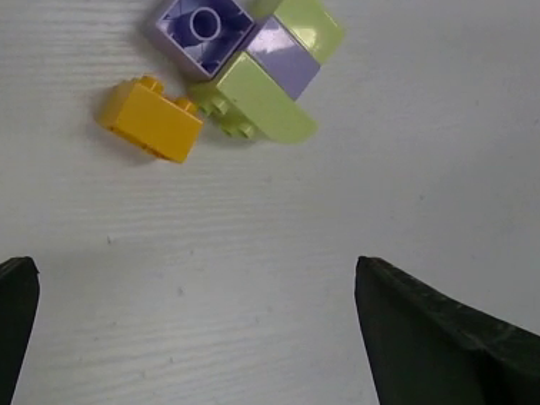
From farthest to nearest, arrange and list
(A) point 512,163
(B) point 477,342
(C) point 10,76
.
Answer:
(A) point 512,163 > (C) point 10,76 > (B) point 477,342

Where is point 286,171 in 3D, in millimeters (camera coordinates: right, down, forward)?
(7, -15, 274)

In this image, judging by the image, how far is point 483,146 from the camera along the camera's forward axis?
0.333 metres

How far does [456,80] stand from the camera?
12.42 inches

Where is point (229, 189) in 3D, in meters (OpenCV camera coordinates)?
(-0.020, -0.006, 0.261)

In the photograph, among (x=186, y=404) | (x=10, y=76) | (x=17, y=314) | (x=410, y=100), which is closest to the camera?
(x=17, y=314)

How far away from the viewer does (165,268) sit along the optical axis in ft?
0.825

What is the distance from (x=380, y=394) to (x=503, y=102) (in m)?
0.254

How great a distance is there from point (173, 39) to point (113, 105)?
35mm

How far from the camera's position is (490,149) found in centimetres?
33.6

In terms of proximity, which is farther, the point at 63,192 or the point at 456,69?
the point at 456,69

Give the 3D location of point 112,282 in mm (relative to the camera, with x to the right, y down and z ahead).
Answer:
(-70, 35, 241)

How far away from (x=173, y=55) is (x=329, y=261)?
13.3cm

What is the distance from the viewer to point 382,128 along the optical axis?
0.974 ft

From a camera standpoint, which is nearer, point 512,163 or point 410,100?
point 410,100

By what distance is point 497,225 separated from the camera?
0.349m

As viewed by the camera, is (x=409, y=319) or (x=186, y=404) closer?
(x=409, y=319)

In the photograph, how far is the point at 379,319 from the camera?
0.128m

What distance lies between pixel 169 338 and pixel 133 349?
1.7 cm

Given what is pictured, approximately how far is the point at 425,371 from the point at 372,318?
3.2cm

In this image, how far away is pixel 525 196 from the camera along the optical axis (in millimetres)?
356

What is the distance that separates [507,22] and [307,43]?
0.154 metres

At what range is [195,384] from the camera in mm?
268
